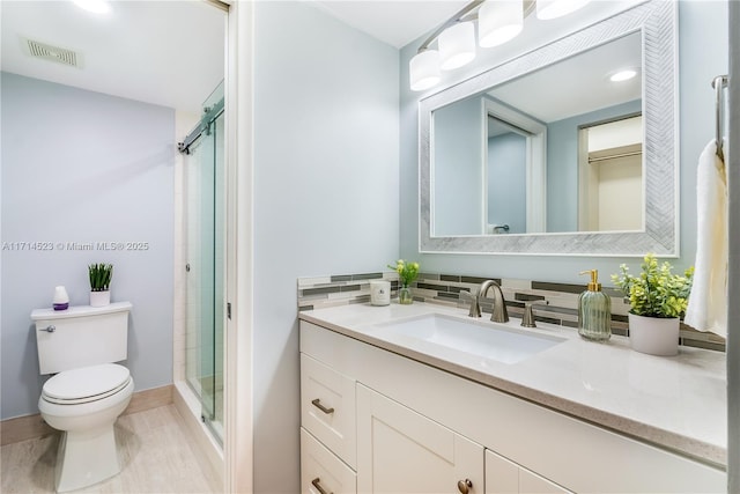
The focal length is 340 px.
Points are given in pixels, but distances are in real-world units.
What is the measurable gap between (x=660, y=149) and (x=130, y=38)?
2181mm

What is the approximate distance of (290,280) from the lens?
4.47 feet

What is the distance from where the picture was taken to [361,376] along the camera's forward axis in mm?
1059

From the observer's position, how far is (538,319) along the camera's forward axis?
119 centimetres

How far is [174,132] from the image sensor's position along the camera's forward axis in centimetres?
239

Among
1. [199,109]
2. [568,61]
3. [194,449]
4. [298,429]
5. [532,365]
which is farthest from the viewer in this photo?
[199,109]

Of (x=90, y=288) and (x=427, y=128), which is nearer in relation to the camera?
(x=427, y=128)

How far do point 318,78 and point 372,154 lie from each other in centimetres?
41

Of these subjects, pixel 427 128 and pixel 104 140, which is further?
pixel 104 140

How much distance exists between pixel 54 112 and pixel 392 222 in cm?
212

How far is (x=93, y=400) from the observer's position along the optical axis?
162cm

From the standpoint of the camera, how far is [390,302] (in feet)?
5.23

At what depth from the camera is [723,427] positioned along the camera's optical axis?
1.65 ft

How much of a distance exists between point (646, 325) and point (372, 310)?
89 centimetres

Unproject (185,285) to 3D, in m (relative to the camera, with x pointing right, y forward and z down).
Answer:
(-1.32, 2.44, 0.27)

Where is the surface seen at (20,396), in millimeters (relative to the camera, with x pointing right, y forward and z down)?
(-2000, 1942, 853)

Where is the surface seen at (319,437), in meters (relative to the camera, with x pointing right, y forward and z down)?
(-0.18, 1.25, 0.70)

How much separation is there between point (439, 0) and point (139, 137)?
80.3 inches

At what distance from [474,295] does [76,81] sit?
254cm

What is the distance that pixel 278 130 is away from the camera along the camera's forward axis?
1.34 m

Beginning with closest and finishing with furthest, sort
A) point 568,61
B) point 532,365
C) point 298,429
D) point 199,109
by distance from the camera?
point 532,365, point 568,61, point 298,429, point 199,109

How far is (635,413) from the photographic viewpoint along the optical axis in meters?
0.55

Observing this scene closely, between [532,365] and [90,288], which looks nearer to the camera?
[532,365]
